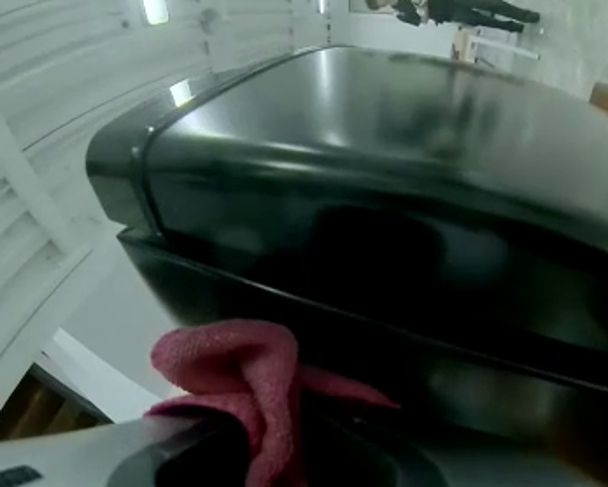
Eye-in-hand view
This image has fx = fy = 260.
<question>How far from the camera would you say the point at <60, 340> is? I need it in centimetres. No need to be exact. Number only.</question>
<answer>113</answer>
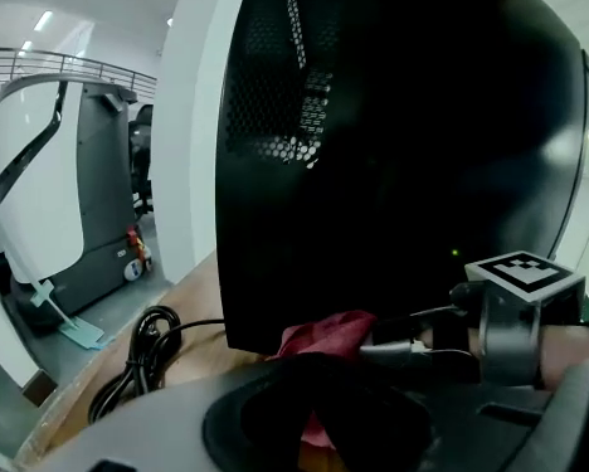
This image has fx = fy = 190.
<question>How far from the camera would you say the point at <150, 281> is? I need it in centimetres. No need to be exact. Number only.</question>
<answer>105</answer>
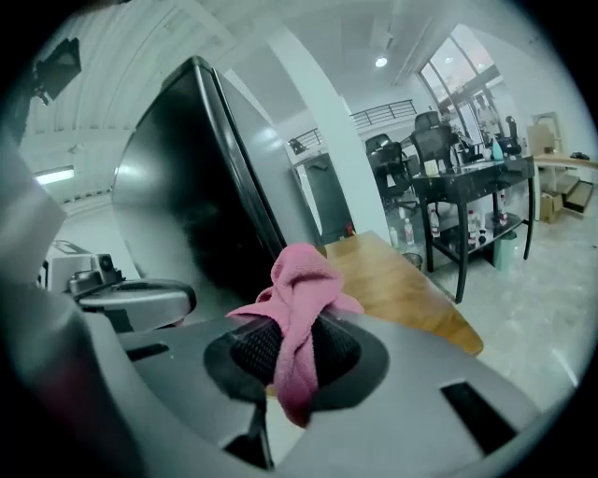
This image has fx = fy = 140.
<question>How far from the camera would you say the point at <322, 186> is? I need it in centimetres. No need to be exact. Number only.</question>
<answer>137</answer>
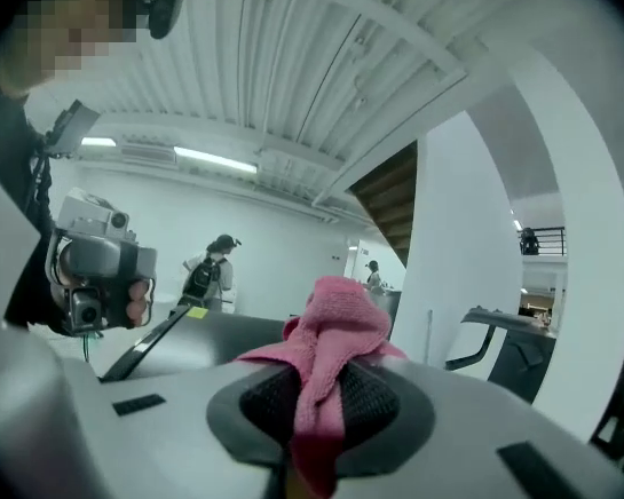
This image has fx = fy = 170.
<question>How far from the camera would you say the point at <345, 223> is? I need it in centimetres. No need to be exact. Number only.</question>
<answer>413</answer>
